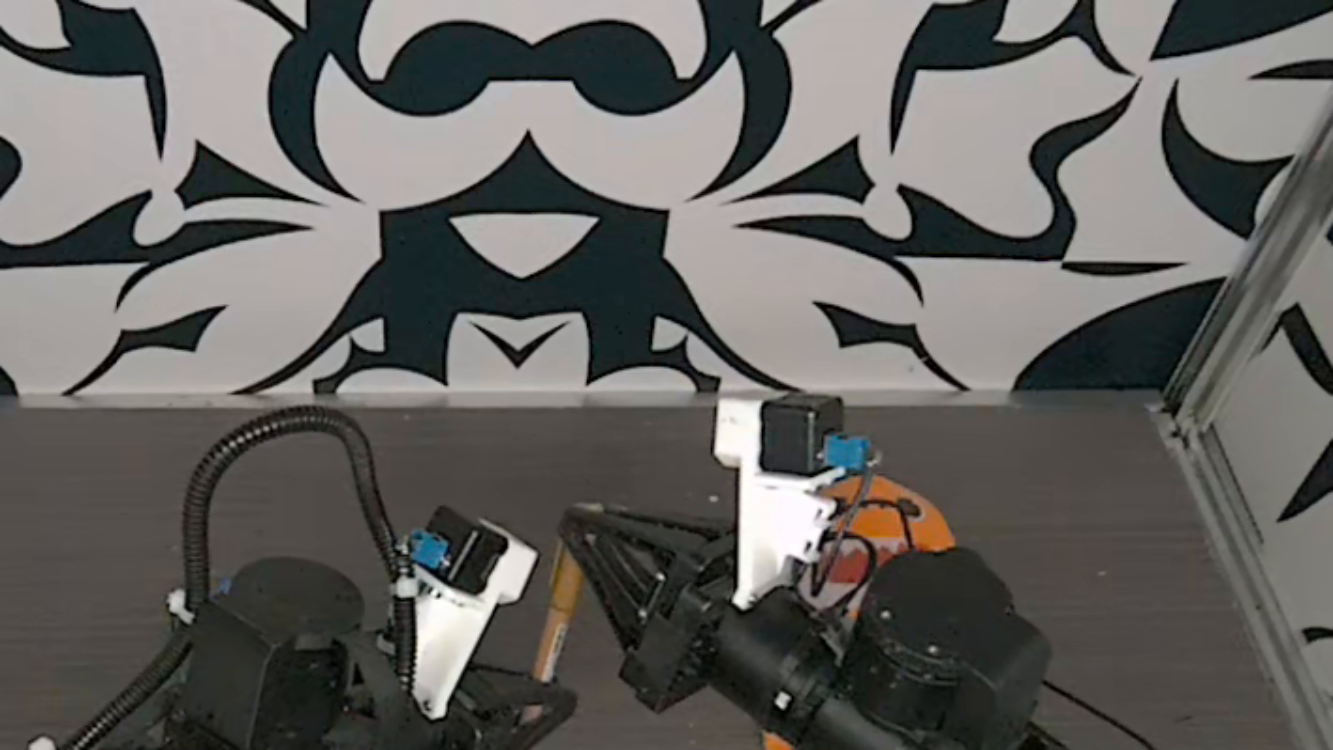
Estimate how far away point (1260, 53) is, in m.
1.033
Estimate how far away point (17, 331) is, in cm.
124.4
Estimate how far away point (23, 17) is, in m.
1.017
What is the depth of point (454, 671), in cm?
66.0
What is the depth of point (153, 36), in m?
1.036
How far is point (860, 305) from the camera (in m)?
1.241
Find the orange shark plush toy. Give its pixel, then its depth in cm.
(882, 517), 104.3 cm
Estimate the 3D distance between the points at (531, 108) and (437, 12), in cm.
10.3
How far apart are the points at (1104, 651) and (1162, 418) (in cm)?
27.2
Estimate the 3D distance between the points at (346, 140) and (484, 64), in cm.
12.5
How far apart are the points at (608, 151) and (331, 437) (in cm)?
62.7
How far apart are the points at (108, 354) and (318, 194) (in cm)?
24.8
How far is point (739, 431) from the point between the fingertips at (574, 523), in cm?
11.5
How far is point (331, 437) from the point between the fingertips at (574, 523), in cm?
17.4
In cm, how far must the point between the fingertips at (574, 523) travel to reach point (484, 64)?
49.1
